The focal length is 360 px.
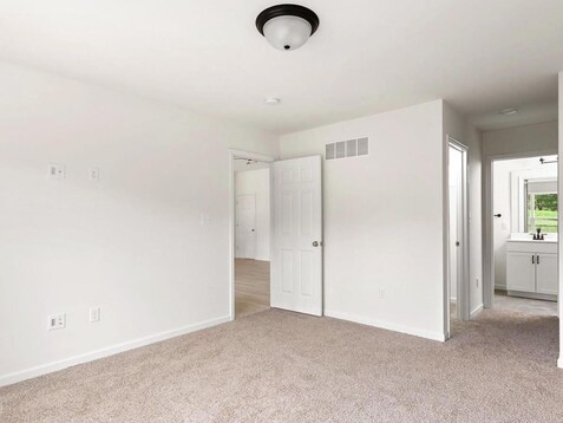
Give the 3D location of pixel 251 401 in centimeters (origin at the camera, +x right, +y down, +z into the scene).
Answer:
(-20, 126, 236)

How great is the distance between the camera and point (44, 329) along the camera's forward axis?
9.27 feet

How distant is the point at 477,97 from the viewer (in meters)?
3.49

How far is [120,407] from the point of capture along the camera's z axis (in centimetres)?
230

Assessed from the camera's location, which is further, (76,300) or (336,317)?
(336,317)

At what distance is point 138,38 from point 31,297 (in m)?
2.09

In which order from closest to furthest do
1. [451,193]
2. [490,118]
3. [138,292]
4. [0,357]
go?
[0,357] → [138,292] → [490,118] → [451,193]

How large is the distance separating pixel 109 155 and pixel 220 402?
229 cm

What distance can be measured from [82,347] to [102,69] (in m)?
2.30

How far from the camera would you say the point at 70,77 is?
2977 mm

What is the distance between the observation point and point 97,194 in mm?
3156

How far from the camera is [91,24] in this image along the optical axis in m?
2.16

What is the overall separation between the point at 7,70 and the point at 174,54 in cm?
128

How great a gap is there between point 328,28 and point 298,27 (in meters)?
0.26

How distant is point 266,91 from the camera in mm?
3297

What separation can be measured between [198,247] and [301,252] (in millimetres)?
1374

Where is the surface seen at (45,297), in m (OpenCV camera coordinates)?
(-1.87, 0.68, 2.83)

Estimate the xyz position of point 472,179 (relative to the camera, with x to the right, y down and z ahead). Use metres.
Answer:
(2.44, -0.41, 4.55)

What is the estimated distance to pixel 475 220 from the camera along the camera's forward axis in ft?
15.1

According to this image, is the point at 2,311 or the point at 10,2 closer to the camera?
the point at 10,2

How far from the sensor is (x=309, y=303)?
453 cm

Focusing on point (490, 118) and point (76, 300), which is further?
point (490, 118)

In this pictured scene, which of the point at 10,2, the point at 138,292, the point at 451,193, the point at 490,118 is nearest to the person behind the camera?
the point at 10,2
